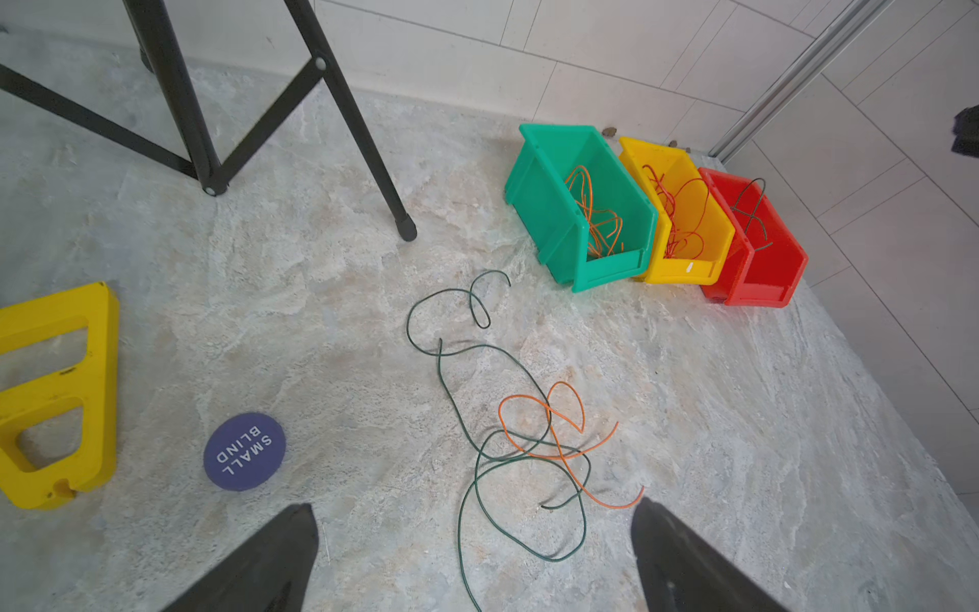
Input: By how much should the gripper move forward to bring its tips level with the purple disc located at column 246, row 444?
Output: Roughly 11.0cm.
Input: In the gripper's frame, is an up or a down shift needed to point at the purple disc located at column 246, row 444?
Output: Down.
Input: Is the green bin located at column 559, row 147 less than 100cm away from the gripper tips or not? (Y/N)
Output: Y.
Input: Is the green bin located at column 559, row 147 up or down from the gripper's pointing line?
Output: Up.
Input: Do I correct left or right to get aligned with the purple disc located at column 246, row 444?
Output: Left.
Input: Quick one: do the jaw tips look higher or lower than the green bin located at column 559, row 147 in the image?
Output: Lower.
